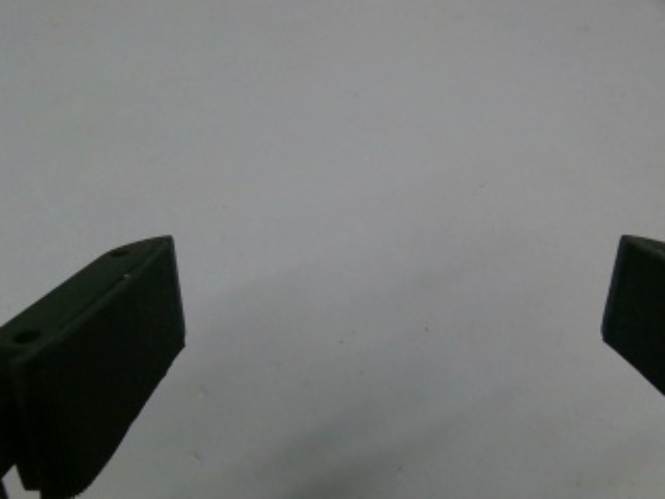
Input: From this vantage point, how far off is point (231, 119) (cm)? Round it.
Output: 21 cm.
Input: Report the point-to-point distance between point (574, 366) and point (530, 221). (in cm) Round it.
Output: 6 cm.
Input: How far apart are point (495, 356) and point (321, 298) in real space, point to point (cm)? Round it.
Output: 6 cm.
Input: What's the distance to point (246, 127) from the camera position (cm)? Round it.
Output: 21 cm.
